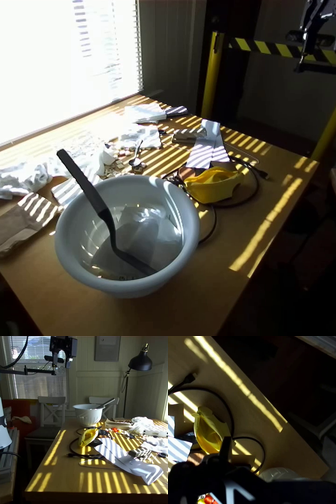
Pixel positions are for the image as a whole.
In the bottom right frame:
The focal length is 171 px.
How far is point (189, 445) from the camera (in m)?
0.52
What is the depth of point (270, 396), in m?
1.41
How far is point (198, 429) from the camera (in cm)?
49.4
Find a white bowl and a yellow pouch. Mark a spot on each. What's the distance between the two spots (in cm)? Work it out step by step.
White bowl: at (277, 473), depth ≈ 57.6 cm
Yellow pouch: at (208, 431), depth ≈ 50.8 cm
Offset across the image ≈ 26.1 cm
Depth offset = 57.6 - 50.8 = 6.8 cm
Distance = sqrt(offset across the image^2 + depth offset^2) = sqrt(26.1^2 + 6.8^2) = 27.0 cm
